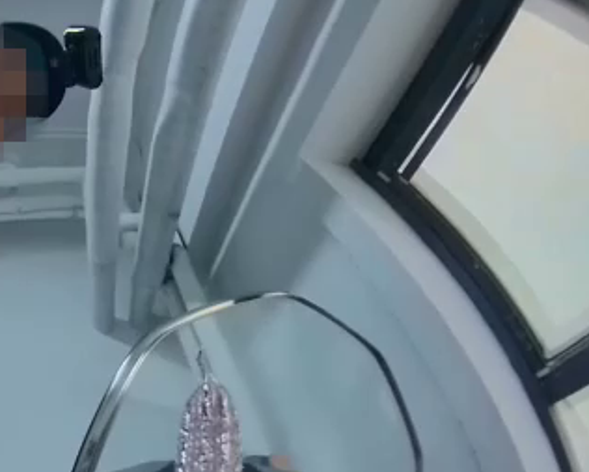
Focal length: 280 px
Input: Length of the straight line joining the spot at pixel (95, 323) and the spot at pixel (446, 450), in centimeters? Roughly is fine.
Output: Roughly 147 centimeters.
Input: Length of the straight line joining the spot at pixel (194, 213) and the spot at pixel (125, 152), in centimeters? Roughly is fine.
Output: Roughly 42 centimeters.
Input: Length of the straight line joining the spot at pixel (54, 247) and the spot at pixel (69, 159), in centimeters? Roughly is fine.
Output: Roughly 55 centimeters.
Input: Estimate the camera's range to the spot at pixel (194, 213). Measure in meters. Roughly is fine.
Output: Roughly 1.12 meters.
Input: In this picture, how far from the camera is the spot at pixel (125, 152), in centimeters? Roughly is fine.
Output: Roughly 74 centimeters.
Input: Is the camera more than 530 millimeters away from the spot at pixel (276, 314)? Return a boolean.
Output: True
